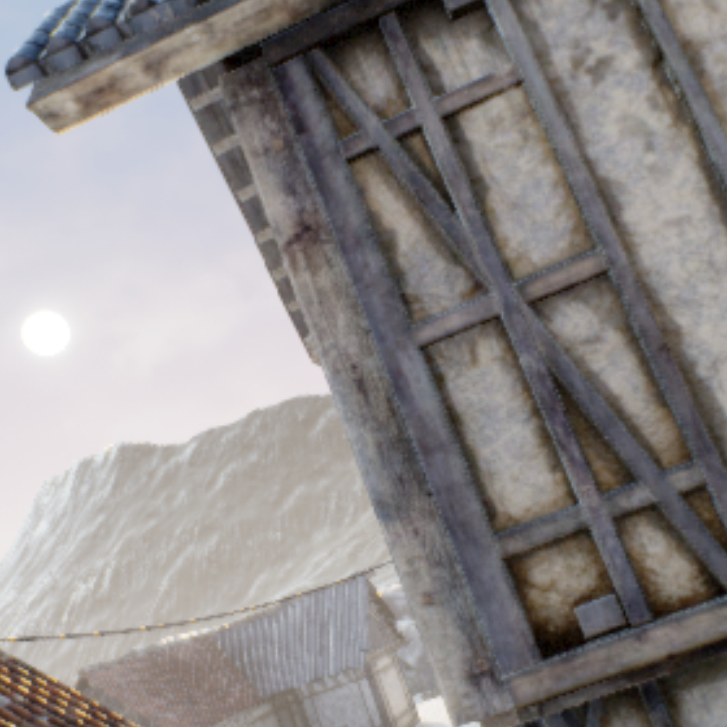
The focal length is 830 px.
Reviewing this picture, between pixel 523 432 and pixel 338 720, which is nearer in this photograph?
pixel 523 432

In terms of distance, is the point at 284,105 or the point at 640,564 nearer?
the point at 640,564

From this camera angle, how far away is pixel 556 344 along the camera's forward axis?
3.27 metres

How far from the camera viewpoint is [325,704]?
1169 inches

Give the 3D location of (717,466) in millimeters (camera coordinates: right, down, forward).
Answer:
(1310, 387, 3042)

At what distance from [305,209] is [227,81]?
744mm

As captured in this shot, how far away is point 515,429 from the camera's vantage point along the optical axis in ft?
10.7

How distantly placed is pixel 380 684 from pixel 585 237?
1136 inches

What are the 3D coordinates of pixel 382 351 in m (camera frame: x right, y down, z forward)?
(0.08, -0.04, 3.39)

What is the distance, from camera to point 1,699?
284 inches

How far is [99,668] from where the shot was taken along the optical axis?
27.0 metres

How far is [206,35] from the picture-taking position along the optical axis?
11.6 feet

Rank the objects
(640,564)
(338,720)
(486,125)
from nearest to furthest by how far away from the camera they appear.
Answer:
(640,564) < (486,125) < (338,720)

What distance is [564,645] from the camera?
3038 millimetres

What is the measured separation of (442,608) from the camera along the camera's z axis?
126 inches

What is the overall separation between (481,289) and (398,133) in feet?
2.54

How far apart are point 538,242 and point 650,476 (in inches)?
40.6

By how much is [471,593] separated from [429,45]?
2320 millimetres

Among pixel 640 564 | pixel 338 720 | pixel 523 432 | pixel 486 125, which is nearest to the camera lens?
pixel 640 564

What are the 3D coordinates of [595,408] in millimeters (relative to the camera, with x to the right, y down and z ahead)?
(893, 184, 3180)

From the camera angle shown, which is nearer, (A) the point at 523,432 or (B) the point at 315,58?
(A) the point at 523,432

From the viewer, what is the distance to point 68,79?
361cm

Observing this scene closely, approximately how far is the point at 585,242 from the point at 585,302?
0.25 meters
